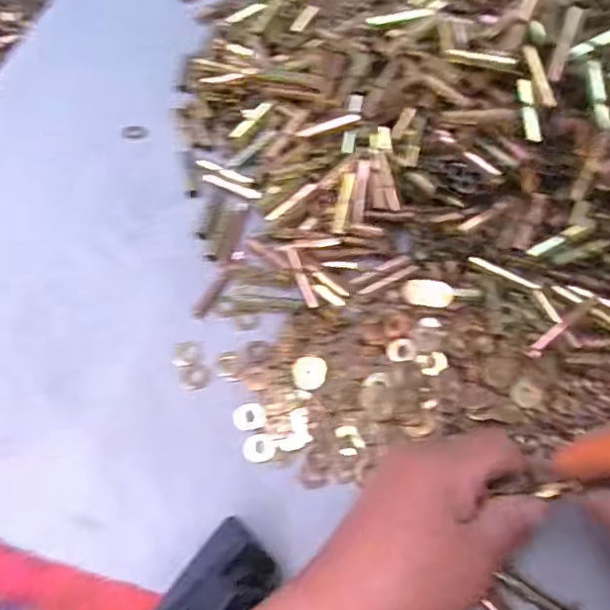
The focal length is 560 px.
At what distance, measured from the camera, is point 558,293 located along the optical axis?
367 millimetres

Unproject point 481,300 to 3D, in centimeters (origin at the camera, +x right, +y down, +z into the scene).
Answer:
(11.4, -0.3, 36.6)

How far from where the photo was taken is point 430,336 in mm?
361

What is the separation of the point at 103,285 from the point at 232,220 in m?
0.102

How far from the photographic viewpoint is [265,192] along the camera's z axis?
426 millimetres

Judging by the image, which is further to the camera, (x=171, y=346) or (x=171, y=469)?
(x=171, y=346)

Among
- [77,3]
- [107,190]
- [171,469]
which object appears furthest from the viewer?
[77,3]

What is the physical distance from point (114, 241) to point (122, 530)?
0.642 feet

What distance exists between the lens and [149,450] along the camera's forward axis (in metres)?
0.324

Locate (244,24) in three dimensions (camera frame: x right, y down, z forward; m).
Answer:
(-0.052, -0.242, 0.480)

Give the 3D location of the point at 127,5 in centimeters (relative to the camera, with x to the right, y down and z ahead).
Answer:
(-17.4, -29.2, 54.2)

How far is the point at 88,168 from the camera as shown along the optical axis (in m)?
0.439

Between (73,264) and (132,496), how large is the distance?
166mm

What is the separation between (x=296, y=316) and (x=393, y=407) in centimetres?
8.8

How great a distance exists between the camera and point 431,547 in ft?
0.776

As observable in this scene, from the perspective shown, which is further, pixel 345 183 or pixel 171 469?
pixel 345 183

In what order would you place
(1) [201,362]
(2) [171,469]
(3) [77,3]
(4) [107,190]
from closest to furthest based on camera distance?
(2) [171,469] < (1) [201,362] < (4) [107,190] < (3) [77,3]

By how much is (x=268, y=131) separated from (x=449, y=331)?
0.671 feet

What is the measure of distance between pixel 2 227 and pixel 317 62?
10.26 inches

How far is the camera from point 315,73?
0.426 metres

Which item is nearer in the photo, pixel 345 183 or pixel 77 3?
pixel 345 183

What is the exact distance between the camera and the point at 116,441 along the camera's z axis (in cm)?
32.5

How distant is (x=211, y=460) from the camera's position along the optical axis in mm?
324
